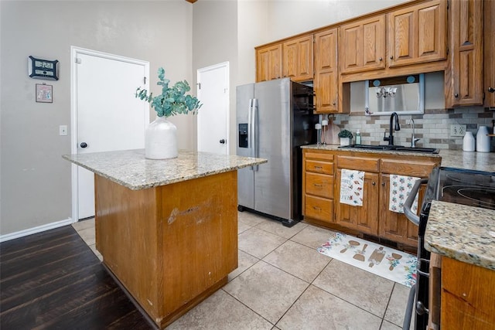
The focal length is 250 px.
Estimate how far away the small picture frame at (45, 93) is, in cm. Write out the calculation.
Edges: (44, 83), (44, 103)
Actual size ≈ 21.7 cm
Size in the image = 103 − 83 = 20 px
Distance from the camera = focal length × actual size ÷ size in the image = 250 × 21.7 ÷ 20 = 271.2 cm
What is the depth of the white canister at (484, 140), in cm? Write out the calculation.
Edges: (483, 125), (483, 152)
Actual size ≈ 24.5 cm
Size in the image = 152 − 125 = 27 px
Distance from the camera = focal length × actual size ÷ size in the image = 250 × 24.5 ÷ 27 = 226.9 cm
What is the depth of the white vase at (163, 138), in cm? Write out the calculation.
Edges: (161, 117), (161, 159)
Actual size ≈ 31.0 cm
Size in the image = 159 − 117 = 42 px
Distance from the camera = focal length × actual size ÷ size in the image = 250 × 31.0 ÷ 42 = 184.5 cm
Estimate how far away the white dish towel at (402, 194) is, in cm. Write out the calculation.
Edges: (403, 175), (403, 213)
Actual size ≈ 34.7 cm
Size in the image = 213 − 175 = 38 px
Distance from the camera = focal length × actual size ÷ size in the image = 250 × 34.7 ÷ 38 = 228.3 cm
